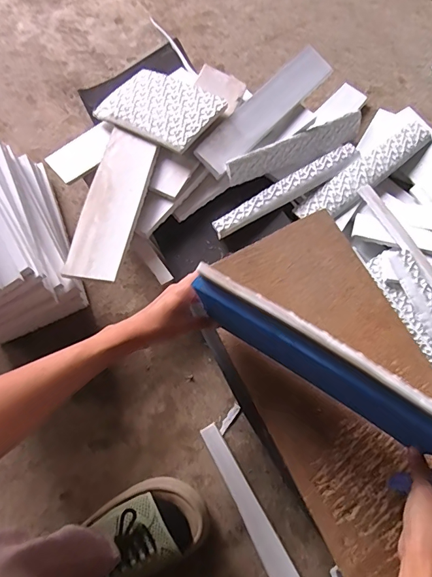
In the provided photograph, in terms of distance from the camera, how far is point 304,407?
0.506 m

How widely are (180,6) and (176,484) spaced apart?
92.4 cm

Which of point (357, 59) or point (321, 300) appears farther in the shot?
point (357, 59)

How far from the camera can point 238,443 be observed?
572mm

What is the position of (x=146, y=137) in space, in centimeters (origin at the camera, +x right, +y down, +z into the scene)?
(-10.4, -22.7, 61.7)

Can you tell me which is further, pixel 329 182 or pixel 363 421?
pixel 329 182

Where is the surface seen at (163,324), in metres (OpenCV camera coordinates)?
(-0.057, 0.039, 0.448)

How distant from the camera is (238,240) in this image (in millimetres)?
604

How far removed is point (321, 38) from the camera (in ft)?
2.639

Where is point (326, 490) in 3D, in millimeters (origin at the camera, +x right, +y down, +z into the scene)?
(131, 240, 476)

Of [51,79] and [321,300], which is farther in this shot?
[51,79]

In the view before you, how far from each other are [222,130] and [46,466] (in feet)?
1.821

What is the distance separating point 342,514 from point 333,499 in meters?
0.018

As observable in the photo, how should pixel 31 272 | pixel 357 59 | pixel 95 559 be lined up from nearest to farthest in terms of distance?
1. pixel 95 559
2. pixel 31 272
3. pixel 357 59

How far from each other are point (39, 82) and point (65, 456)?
70.6 centimetres

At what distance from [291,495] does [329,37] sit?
82.9cm

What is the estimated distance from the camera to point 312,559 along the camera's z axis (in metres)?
0.516

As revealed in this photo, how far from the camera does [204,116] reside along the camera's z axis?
0.613 metres

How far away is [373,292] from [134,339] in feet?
1.077

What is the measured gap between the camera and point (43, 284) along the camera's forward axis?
0.508m

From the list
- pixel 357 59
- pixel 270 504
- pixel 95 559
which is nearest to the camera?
pixel 95 559

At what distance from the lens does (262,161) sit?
2.030 ft

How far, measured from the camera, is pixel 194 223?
0.620 metres
